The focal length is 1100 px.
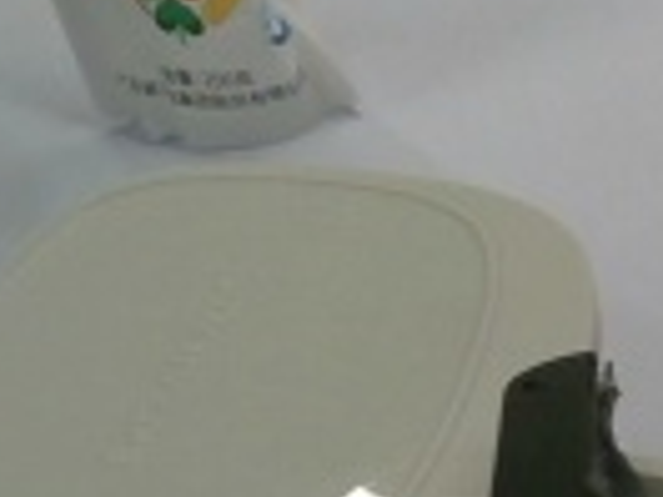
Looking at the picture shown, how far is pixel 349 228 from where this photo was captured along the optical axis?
155 mm

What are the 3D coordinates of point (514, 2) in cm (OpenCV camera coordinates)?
(6.7, -8.9, 40.4)

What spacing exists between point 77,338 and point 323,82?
24.0 centimetres

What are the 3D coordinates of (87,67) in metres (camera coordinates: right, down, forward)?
(-0.074, -0.056, 0.386)

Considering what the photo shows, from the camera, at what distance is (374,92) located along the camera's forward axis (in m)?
0.384

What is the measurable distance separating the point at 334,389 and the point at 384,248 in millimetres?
25

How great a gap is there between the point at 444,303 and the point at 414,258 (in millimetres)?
10

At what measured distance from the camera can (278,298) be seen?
0.148 metres

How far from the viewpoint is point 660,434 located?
0.808ft

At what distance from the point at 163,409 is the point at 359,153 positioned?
0.756 feet

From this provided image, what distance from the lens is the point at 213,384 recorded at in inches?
5.50

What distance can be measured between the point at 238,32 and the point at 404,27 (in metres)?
0.073

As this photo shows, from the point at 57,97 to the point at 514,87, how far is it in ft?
0.567

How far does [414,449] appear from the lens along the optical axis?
0.361 ft

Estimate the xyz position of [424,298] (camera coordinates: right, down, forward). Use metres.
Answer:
(0.012, 0.006, 0.142)

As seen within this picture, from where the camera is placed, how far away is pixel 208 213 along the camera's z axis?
165 millimetres

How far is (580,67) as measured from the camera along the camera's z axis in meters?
0.363

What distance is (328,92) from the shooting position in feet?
1.252
